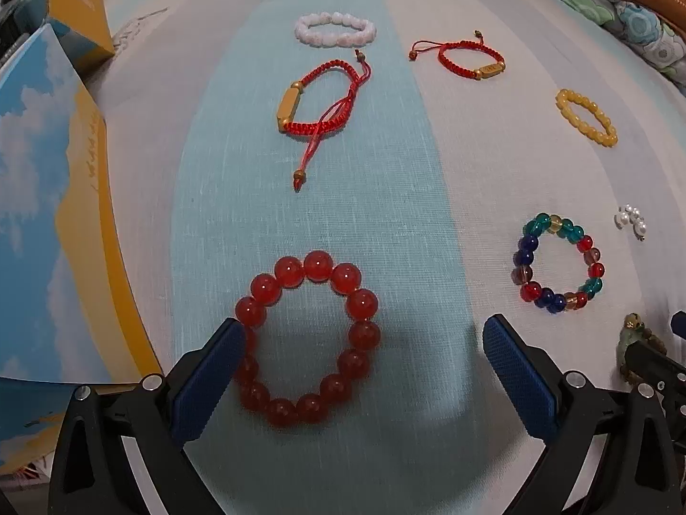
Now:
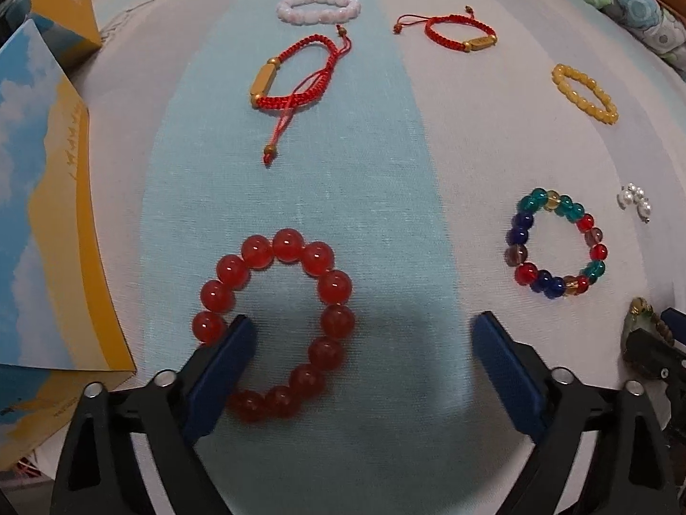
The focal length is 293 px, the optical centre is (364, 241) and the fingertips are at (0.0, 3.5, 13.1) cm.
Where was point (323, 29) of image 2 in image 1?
[342, 53]
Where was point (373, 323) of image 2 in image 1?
[396, 336]
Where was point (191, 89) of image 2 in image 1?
[214, 107]
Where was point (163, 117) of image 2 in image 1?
[186, 134]
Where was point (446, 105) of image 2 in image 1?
[459, 133]
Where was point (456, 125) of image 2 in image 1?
[469, 152]
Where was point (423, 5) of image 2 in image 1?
[435, 29]
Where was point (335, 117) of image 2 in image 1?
[358, 143]
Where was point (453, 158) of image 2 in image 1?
[465, 184]
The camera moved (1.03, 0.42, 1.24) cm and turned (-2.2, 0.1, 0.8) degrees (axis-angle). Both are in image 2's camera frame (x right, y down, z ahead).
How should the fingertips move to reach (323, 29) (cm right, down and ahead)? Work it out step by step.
Same point in image 1: (342, 53)
Lens distortion: too large to triangulate
Depth ≈ 17.1 cm
Right of the camera ≈ -3.0 cm
Down from the camera ≈ -15.5 cm
Offset = (right, down, depth) - fingertips = (-3.0, -15.5, 17.1) - (0.0, 3.5, 13.1) = (-3.0, -19.0, 4.0) cm
Would closing now pinch that exact spot? no
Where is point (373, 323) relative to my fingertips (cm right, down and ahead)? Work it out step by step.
Same point in image 1: (396, 336)
Lens distortion: small
With the camera's turn undone = (396, 336) rotated by (2.2, -0.1, -0.8) degrees = (396, 323)
Shift in x = 396 - 373 = 23 px
Pixels from centre = 396 - 364 = 32 px
Depth = (focal length · move right - pixels from centre · move ahead) / shift = (293 · 1.03 - 32 · 1.24) / 23 = (301.79 - 39.68) / 23 = 262.11 / 23 = 11.4 cm
Right of the camera = (x - centre x) · depth / focal length = (373 - 364) · 11.4 / 293 = 0.4 cm
Down from the camera = (y - centre y) · depth / focal length = (323 - 241) · 11.4 / 293 = 3.2 cm
Offset = (right, down, depth) - fingertips = (0.4, 3.2, 11.4) - (0.0, 3.5, 13.1) = (0.4, -0.3, -1.7) cm
Would closing now pinch that exact spot? yes
